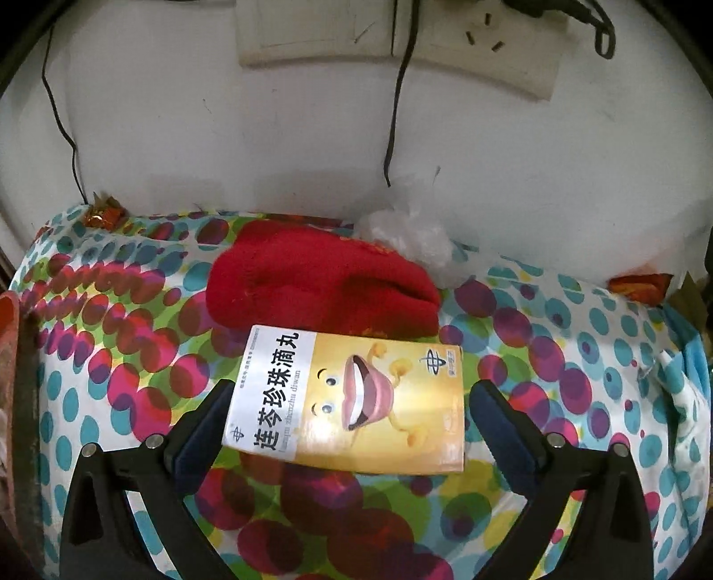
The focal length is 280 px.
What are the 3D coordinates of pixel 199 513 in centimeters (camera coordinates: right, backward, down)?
(-6.9, -7.9, 9.3)

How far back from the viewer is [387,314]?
10.1cm

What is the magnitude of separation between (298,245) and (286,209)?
10.1cm

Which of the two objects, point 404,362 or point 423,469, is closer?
point 423,469

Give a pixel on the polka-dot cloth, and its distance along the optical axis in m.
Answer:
(133, 357), 0.121 m

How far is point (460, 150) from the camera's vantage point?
0.420ft

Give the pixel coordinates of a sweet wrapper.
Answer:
(104, 214)

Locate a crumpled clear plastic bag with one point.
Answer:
[405, 236]

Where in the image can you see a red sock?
(321, 285)

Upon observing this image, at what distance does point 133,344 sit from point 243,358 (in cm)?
9.9

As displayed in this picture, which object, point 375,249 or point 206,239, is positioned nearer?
point 375,249

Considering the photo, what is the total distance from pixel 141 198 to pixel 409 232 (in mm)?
253

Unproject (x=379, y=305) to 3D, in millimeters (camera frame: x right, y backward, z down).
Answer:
(8, -98, 1)

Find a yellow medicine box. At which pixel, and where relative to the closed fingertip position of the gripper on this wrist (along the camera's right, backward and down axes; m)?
(348, 406), offset (-0.004, 0.042, -0.002)

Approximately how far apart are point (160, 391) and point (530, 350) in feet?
0.67

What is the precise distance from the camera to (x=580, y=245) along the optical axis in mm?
149

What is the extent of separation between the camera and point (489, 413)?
86 millimetres

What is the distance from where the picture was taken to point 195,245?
0.572 ft

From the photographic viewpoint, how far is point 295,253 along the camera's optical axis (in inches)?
3.92

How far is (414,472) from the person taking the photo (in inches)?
2.94

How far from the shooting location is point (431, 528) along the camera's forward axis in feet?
0.27
